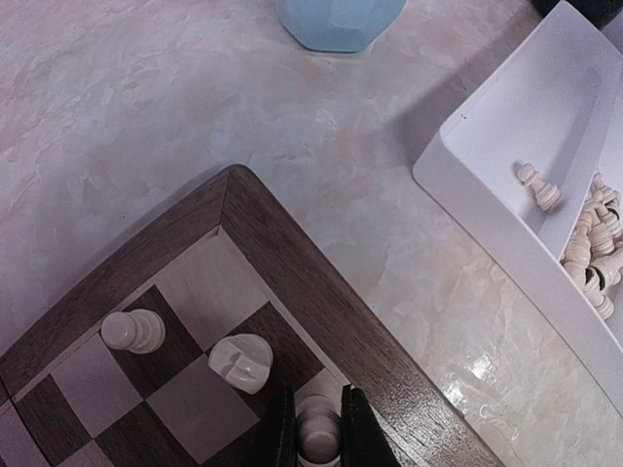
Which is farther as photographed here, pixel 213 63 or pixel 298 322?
pixel 213 63

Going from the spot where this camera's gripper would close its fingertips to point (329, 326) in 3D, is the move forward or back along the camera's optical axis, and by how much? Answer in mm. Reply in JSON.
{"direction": "forward", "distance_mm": 24}

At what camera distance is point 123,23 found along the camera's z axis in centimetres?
18.3

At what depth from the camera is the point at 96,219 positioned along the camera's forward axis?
0.145 m

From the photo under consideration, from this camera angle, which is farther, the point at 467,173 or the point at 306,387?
the point at 467,173

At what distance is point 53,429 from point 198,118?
16.1cm

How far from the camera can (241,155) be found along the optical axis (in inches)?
6.35

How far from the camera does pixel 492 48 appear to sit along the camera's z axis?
0.690ft

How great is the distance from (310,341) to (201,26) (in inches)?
7.75

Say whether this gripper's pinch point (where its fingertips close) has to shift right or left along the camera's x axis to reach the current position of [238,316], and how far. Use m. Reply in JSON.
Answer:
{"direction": "left", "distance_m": 0.027}

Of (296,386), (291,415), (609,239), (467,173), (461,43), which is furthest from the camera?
(461,43)

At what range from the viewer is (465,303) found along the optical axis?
0.498 feet

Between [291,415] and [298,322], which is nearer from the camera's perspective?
[291,415]

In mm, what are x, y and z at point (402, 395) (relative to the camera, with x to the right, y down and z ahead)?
(33, 59, 114)

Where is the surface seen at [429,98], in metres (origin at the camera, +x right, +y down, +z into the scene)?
(0.069, -0.080, 0.185)

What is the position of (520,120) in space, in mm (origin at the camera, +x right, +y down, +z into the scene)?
(135, -74, 188)

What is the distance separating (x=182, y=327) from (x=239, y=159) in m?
0.085

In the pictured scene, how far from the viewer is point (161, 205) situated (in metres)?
0.150

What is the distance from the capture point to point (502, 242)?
0.144 metres

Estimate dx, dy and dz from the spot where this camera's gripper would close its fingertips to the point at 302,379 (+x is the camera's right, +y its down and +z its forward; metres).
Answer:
(-0.005, 0.000, 0.018)

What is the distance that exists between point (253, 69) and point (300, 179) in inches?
2.93

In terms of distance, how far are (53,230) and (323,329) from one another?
0.142 metres

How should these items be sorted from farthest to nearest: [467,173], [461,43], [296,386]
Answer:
1. [461,43]
2. [467,173]
3. [296,386]

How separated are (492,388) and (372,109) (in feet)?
0.518

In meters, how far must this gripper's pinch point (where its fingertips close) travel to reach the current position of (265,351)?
0.022

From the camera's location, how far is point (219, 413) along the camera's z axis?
0.345 feet

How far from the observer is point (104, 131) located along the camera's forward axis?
0.518 ft
